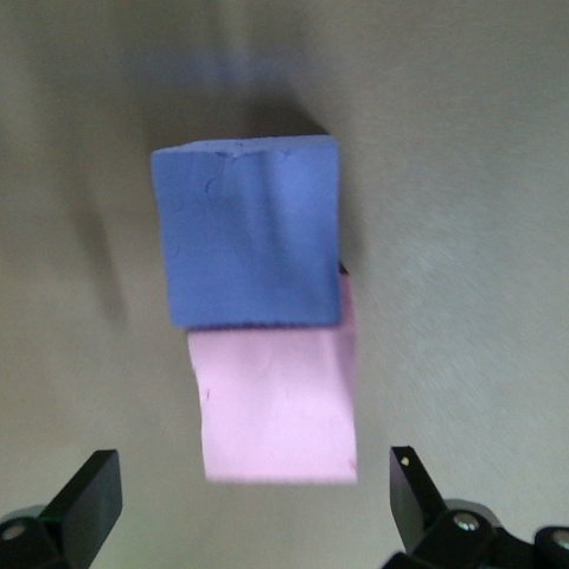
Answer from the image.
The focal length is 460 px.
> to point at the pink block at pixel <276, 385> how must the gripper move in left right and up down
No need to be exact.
right: 0.01 meters, then up: 0.03 meters
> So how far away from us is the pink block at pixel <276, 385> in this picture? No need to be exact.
0.16 meters
